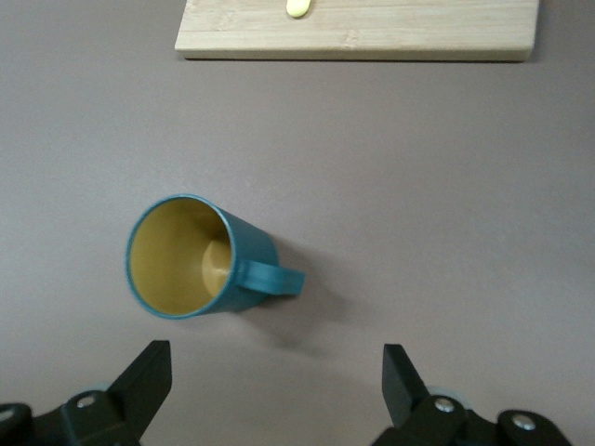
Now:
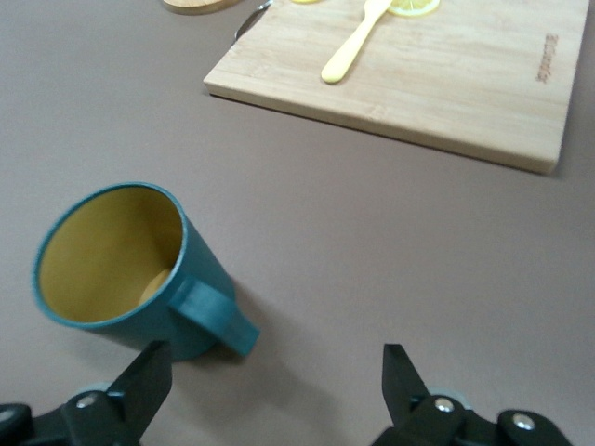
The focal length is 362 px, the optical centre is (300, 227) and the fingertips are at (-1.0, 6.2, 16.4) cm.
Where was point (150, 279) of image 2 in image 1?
[202, 251]
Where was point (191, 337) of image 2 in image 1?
[257, 295]
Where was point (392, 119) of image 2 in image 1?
[368, 42]
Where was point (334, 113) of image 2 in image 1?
[310, 51]
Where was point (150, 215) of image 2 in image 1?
[188, 210]
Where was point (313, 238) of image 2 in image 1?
[325, 181]
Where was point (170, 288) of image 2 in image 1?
[234, 274]
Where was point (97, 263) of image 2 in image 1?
[164, 259]
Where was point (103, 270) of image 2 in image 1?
[170, 262]
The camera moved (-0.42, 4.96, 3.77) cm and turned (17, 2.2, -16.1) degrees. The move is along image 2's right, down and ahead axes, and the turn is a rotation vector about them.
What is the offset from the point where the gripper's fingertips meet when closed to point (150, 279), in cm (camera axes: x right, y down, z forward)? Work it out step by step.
Match in image 1: (202, 251)
Lens distortion: small
Corrected for the turn = (202, 251) rotated by (-17, -2.2, 16.1) degrees = (162, 331)
Disparity in y = 331 − 279 = 52 px
Pixels from centre = 331 − 227 = 104 px
Depth = (focal length × move down − pixels from centre × move ahead) / disparity = (362 × 4.96 − 104 × 3.77) / 52 = (1795.52 − 392.08) / 52 = 1403.44 / 52 = 27.0 cm
Right of the camera = (x − centre x) × depth / focal length = (150 − 300) × 27.0 / 362 = -11.2 cm
Down from the camera = (y − centre y) × depth / focal length = (279 − 227) × 27.0 / 362 = 3.9 cm
Offset = (right, down, depth) − fingertips = (-11.2, 3.9, 27.0) − (-1.0, 6.2, 16.4) = (-10.2, -2.3, 10.6) cm
Is that point where the fingertips would close? no
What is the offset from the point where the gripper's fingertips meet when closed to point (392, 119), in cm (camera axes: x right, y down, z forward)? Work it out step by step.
Match in image 1: (368, 42)
Lens distortion: small
Corrected for the turn = (368, 42) rotated by (-17, -2.2, 16.1) degrees = (378, 183)
Disparity in y = 183 − 119 = 64 px
Pixels from centre = 183 − 227 = -44 px
Depth = (focal length × move down − pixels from centre × move ahead) / disparity = (362 × 4.96 − (-44) × 3.77) / 64 = (1795.52 − (-165.88)) / 64 = 1961.4 / 64 = 30.6 cm
Right of the camera = (x − centre x) × depth / focal length = (392 − 300) × 30.6 / 362 = 7.8 cm
Down from the camera = (y − centre y) × depth / focal length = (119 − 227) × 30.6 / 362 = -9.1 cm
Offset = (right, down, depth) − fingertips = (7.8, -9.1, 30.6) − (-1.0, 6.2, 16.4) = (8.8, -15.3, 14.2) cm
Is that point where the fingertips would close? no
